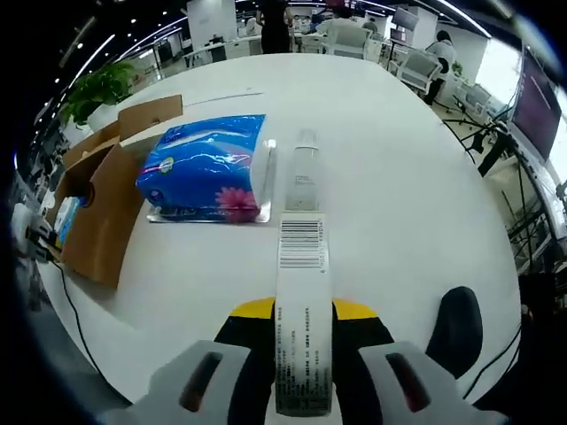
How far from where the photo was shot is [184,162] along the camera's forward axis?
5.30 inches

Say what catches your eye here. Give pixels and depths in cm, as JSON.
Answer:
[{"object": "long white carton", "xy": [302, 301], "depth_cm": 7.7}, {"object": "tabletop", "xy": [399, 167], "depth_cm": 21.7}]

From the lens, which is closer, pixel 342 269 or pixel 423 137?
pixel 342 269

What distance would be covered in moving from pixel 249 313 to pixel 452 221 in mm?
240

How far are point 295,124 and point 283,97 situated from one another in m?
0.115

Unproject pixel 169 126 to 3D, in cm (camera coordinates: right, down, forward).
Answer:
(-26.9, -19.1, 29.1)

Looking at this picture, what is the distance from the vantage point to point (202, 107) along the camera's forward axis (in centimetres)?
31.8

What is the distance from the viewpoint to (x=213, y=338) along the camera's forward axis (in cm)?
12.0

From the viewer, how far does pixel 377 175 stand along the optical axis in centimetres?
20.8

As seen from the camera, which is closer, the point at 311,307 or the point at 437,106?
the point at 311,307

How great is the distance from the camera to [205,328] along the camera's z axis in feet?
0.406

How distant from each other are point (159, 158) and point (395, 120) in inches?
14.72

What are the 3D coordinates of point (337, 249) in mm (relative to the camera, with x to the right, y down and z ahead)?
(35, 29, 161)

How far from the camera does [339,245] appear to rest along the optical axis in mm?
163

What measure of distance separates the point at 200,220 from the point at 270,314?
133mm

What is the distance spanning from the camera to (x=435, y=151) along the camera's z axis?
9.68 inches

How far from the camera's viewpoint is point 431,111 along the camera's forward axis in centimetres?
35.1

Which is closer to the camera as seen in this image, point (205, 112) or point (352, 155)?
point (352, 155)
